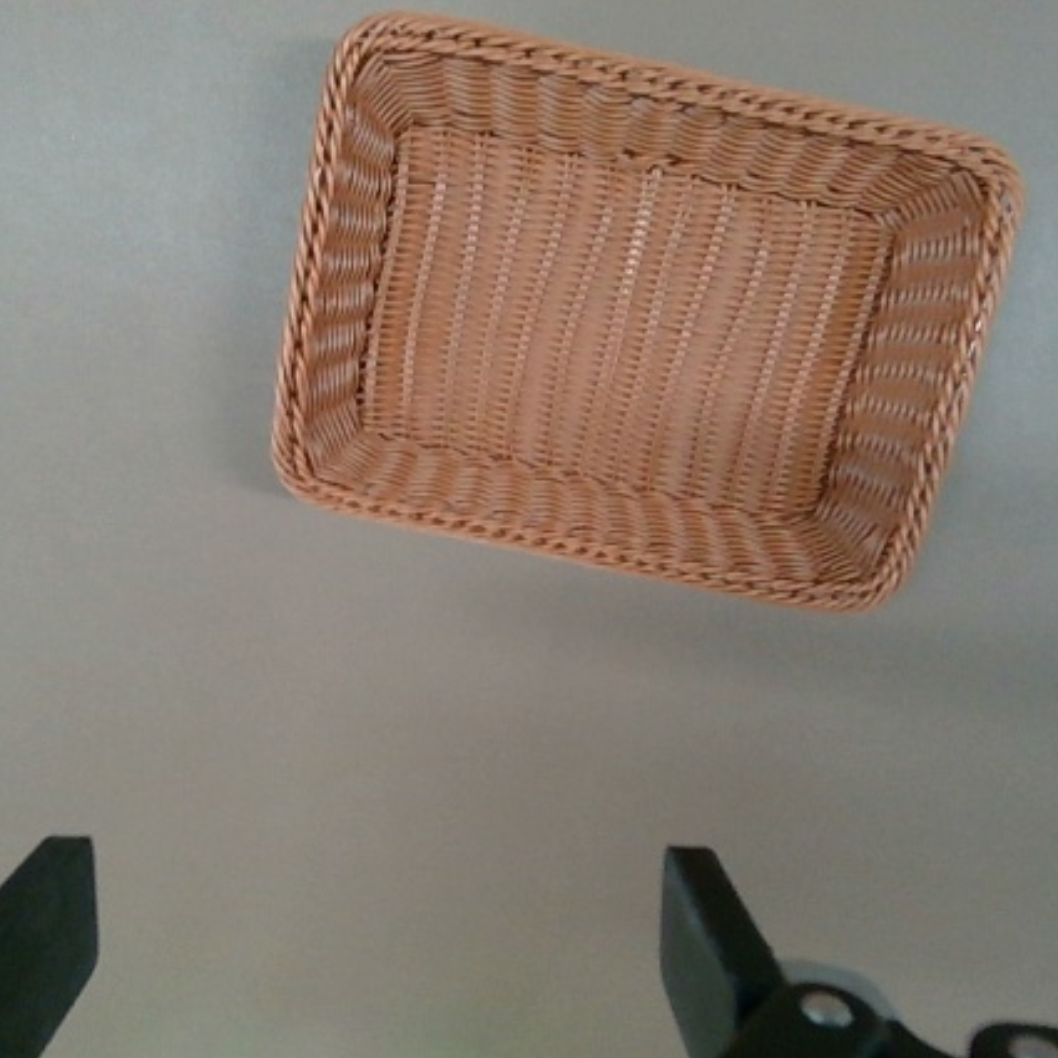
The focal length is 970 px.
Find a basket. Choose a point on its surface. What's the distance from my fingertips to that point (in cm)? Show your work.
Where the fingertips would meet: pixel (380, 898), depth ~ 16.4 cm
Basket: pixel (641, 317), depth ~ 53.9 cm
Forward = object depth - fingertip depth = 53.9 - 16.4 = 37.5 cm
Right of the fingertips ~ 12.2 cm
Down from the fingertips ~ -18.3 cm
Distance = sqrt(forward**2 + right**2 + down**2) = sqrt(37.5**2 + 12.2**2 + (-18.3)**2) = 43.5 cm
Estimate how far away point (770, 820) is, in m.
0.61
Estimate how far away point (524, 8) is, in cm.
50.6
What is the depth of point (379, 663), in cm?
59.4
